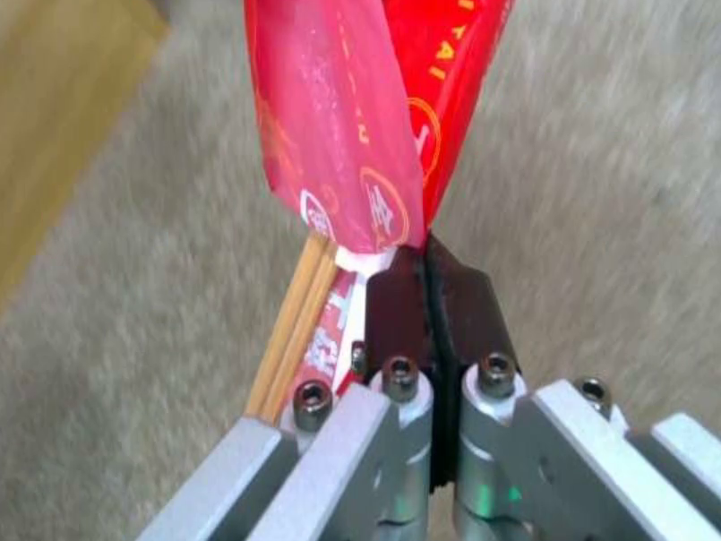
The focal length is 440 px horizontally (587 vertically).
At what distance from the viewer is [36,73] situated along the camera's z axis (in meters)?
0.359

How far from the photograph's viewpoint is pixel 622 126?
0.707ft

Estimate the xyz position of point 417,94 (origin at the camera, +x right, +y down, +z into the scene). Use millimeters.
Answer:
(18, -41, 133)

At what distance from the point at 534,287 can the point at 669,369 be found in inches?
2.43

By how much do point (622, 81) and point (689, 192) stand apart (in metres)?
0.058

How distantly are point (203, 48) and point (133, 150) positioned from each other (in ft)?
0.294

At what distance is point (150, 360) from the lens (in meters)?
0.301

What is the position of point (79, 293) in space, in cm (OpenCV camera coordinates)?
(-22.1, 1.3, 35.1)

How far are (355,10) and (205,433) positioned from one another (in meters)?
0.218

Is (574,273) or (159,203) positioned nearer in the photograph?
(574,273)

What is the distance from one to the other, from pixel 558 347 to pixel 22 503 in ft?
1.160

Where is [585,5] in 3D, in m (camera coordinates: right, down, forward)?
(0.132, -0.117, 0.246)

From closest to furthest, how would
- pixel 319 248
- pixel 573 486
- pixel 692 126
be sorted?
pixel 573 486 < pixel 319 248 < pixel 692 126

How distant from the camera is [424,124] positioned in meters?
0.133

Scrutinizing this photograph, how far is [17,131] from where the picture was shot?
14.29 inches

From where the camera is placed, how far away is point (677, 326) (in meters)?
0.181

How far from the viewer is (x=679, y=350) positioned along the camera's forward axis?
0.586ft

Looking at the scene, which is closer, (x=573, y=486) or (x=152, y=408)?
(x=573, y=486)

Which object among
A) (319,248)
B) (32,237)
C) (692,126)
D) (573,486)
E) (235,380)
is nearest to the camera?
(573,486)

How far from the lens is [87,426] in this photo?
12.02 inches

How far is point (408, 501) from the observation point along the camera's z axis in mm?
93

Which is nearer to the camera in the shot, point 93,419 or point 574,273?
point 574,273
